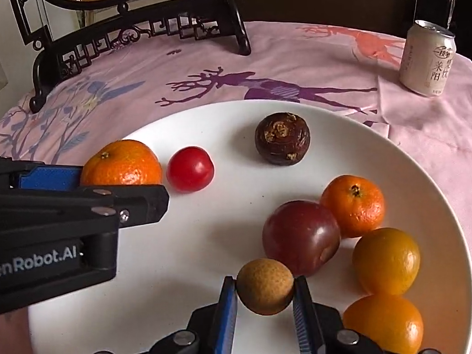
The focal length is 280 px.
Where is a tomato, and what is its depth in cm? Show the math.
Position in the image: (190, 168)
Opposite edges: (182, 148), (196, 191)
Size in the image = sqrt((196 - 182)^2 + (191 - 148)^2) = 45 px
True size: about 3.0 cm
Depth = focal length * true size / size in the image = 280 * 3.0 / 45 = 18.7 cm
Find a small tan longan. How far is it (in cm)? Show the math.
Position in the image: (265, 287)
Opposite edges: (235, 284), (292, 289)
Size in the image = sqrt((292 - 235)^2 + (289 - 284)^2) = 57 px
True size: about 2.4 cm
Depth = focal length * true size / size in the image = 280 * 2.4 / 57 = 11.8 cm
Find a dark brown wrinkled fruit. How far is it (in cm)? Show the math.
Position in the image: (282, 138)
Opposite edges: (255, 138), (310, 138)
Size in the image = 310 - 255 = 55 px
True size: about 3.9 cm
Depth = focal length * true size / size in the image = 280 * 3.9 / 55 = 19.9 cm
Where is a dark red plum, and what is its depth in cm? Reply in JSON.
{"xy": [301, 236], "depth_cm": 13.1}
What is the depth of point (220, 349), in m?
0.073
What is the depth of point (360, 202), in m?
0.148
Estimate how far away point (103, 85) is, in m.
0.328
